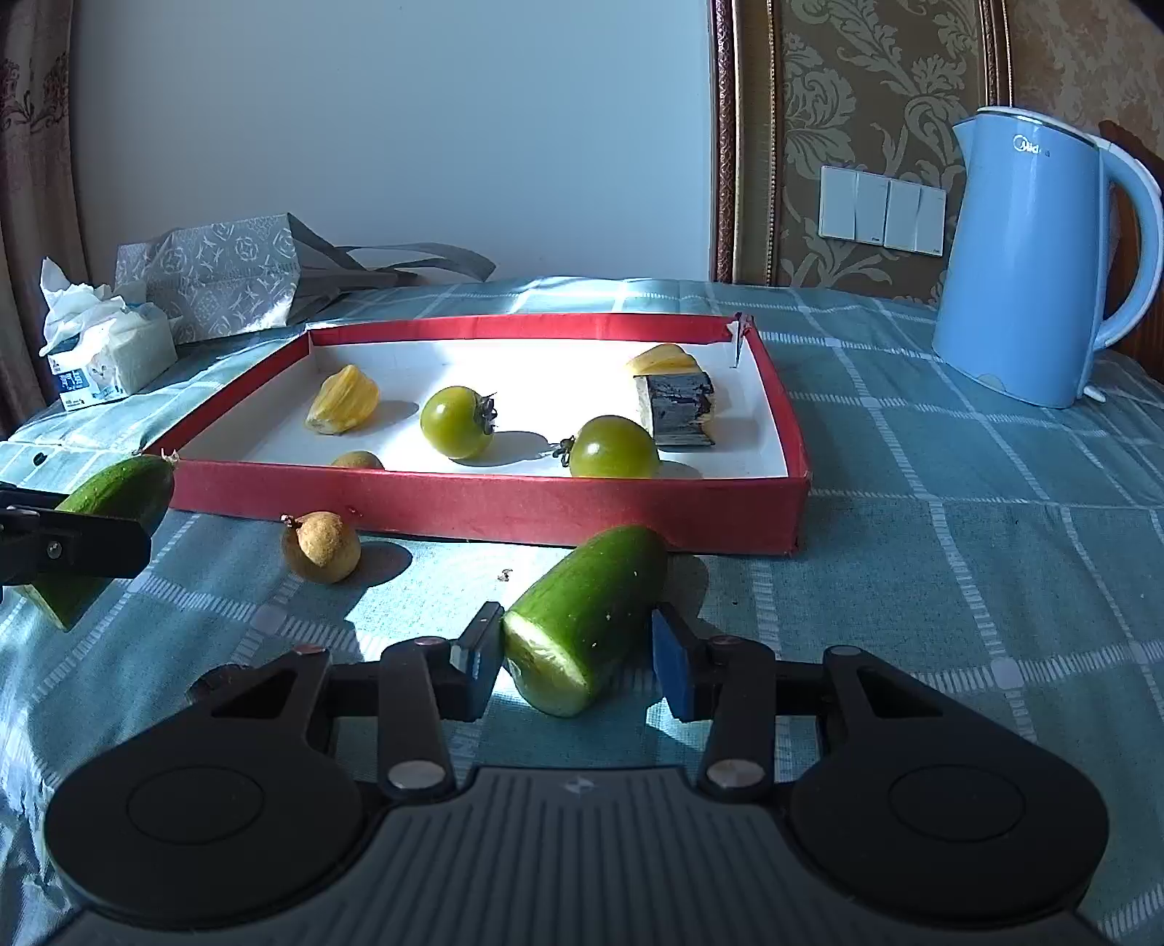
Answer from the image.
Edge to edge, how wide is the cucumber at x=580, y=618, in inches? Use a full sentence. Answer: To grasp the cucumber at x=580, y=618, the gripper must open about 1.3 in.
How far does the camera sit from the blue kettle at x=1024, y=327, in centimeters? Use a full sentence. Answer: The blue kettle at x=1024, y=327 has a depth from the camera of 29.5 cm.
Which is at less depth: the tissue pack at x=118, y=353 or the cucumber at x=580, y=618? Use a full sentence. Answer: Between the tissue pack at x=118, y=353 and the cucumber at x=580, y=618, the one more in the foreground is the cucumber.
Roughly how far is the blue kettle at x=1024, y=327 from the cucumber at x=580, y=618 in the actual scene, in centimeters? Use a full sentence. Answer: The blue kettle at x=1024, y=327 and the cucumber at x=580, y=618 are 40.3 cm apart.
